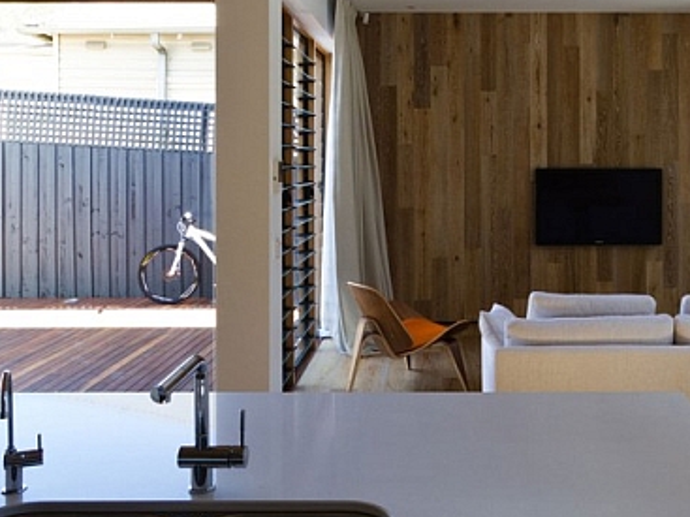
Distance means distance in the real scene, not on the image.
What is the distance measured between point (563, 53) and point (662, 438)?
6537mm

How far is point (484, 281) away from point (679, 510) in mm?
6730

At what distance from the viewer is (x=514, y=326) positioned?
14.4 feet

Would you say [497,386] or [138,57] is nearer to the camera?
[497,386]

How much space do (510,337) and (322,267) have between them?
358 centimetres

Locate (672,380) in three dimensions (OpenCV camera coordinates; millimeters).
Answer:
(1418, 525, 4195)

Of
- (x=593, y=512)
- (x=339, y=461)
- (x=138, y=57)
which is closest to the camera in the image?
(x=593, y=512)

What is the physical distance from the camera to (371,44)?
797 cm

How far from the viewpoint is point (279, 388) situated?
4.93 m

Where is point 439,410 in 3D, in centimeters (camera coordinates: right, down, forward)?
(19, 30, 201)

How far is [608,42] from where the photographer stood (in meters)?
7.84

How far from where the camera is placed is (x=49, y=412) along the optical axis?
6.71 ft

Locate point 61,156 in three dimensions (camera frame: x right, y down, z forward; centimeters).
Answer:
(-262, -97, 931)

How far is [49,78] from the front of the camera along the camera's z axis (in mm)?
12840

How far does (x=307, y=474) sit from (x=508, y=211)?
6618mm

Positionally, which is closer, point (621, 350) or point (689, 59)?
point (621, 350)

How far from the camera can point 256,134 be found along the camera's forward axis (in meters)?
4.40

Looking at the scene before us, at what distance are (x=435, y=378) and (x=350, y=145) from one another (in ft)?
6.26

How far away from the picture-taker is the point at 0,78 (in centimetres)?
1326

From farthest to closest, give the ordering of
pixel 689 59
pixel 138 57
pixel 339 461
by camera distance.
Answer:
1. pixel 138 57
2. pixel 689 59
3. pixel 339 461

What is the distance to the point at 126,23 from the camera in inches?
463

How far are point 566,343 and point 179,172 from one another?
571 centimetres

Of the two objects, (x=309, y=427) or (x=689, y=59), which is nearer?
(x=309, y=427)
